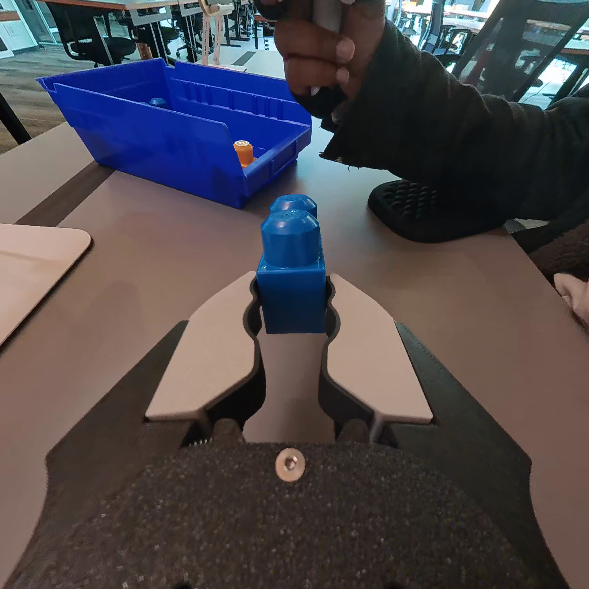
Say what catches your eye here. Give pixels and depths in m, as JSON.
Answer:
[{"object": "table", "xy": [159, 255], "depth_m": 0.268}, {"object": "blue block", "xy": [291, 280], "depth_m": 0.114}]

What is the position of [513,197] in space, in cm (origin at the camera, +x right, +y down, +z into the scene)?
(26.6, -11.8, 30.0)

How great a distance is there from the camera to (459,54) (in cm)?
334.6

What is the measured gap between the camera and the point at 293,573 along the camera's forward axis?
0.04 m

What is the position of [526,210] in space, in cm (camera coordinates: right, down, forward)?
(29.0, -10.4, 30.9)

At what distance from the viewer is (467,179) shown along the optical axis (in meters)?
0.30

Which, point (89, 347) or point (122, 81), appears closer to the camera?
point (89, 347)

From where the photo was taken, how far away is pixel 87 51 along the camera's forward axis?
7.649ft

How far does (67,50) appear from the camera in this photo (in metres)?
2.33

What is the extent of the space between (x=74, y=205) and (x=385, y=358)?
0.42 meters

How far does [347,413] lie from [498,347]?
0.723 ft

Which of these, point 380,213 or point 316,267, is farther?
point 380,213

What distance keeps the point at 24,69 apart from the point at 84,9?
2321mm

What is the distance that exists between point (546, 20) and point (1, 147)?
3241 millimetres

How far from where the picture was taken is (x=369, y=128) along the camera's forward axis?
0.865ft

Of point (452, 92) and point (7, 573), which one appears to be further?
point (452, 92)

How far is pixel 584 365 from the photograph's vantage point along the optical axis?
0.21m

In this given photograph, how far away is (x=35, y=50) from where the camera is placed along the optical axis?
4016 mm
